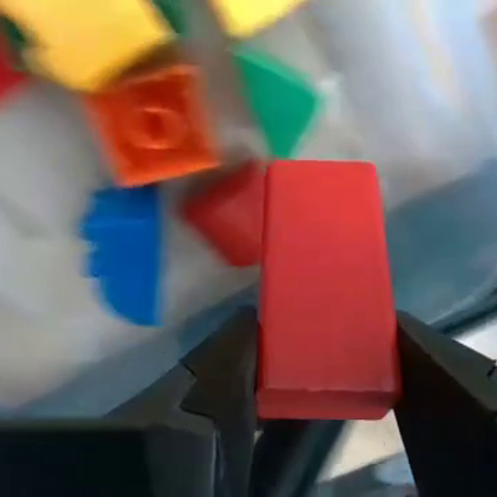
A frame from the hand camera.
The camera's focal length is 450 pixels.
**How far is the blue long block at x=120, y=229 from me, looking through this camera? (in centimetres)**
14.8

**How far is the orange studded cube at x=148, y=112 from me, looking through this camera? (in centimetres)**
13.2

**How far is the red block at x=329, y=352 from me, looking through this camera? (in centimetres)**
9.0

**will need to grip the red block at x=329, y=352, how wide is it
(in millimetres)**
28

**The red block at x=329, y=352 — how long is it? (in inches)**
2.4

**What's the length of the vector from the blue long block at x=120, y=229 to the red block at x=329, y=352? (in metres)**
0.090

